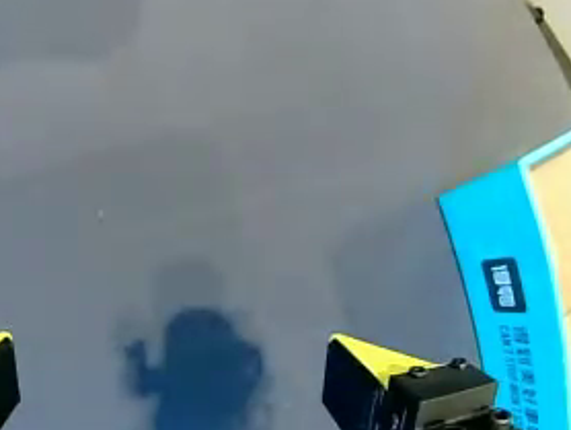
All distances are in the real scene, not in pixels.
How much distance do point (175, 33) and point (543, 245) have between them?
41.9 centimetres

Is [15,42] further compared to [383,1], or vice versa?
[383,1]

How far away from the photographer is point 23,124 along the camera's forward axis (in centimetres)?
37.8

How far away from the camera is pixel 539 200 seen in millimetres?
494

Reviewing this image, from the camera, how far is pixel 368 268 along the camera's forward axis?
0.435 meters

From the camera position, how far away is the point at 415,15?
502 mm

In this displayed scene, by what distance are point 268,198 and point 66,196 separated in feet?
0.647

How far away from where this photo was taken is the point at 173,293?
1.277 feet

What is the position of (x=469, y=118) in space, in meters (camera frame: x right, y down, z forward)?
(0.233, -0.111, 0.493)

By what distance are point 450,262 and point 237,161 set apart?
25.9cm

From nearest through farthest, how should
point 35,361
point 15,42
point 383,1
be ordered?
1. point 35,361
2. point 15,42
3. point 383,1

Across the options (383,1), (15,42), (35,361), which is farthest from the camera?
(383,1)

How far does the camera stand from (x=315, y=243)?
0.426 meters

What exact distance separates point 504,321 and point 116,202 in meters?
0.410

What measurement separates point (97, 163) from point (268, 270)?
196mm

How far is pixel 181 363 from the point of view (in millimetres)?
381

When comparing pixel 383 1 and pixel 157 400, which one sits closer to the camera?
pixel 157 400

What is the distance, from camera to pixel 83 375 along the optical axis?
14.09 inches

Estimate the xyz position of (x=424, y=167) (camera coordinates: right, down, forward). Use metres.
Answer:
(0.157, -0.049, 0.466)

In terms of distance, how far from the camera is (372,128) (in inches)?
18.10

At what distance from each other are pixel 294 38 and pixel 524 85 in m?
0.342

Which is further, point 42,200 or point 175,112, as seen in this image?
point 175,112

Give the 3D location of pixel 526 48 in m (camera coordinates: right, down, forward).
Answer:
(0.379, -0.230, 0.544)
